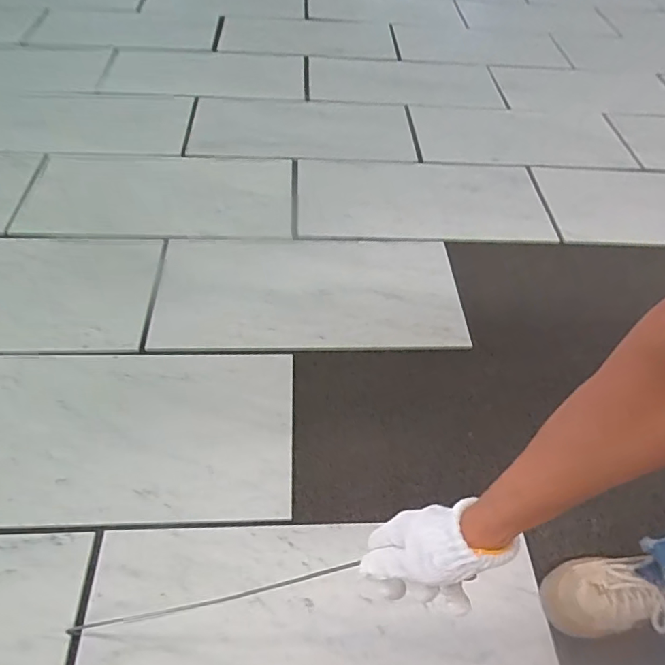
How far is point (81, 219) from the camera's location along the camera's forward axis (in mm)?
1213

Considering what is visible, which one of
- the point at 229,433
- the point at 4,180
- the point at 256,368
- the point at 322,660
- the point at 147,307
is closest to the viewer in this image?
the point at 322,660

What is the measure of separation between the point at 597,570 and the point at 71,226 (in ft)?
4.05

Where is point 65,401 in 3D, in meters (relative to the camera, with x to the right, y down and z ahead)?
(-0.454, 0.118, 0.881)

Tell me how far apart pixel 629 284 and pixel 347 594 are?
0.90 m

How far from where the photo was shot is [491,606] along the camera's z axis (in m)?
0.69

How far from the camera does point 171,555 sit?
0.72m

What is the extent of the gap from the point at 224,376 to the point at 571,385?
58.4 cm

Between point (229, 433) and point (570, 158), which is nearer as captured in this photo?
point (229, 433)

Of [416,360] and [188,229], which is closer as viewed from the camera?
[416,360]

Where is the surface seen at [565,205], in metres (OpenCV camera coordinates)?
(0.597, -0.324, 1.347)

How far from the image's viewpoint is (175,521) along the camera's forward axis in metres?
0.76

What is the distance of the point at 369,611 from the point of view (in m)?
0.68

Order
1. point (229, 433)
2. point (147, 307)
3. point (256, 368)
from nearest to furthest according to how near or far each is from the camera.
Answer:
point (229, 433), point (256, 368), point (147, 307)

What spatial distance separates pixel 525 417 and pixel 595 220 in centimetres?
80.9

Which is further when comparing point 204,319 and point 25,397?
point 204,319

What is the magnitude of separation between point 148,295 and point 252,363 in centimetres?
29.0

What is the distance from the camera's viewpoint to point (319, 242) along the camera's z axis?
3.841 ft

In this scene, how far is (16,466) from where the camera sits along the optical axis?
81.5 centimetres

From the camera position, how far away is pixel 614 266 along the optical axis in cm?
117.6

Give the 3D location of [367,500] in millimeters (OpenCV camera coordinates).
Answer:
(52, 252, 774)

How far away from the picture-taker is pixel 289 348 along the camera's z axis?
3.198ft

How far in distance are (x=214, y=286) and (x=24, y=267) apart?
0.40 metres
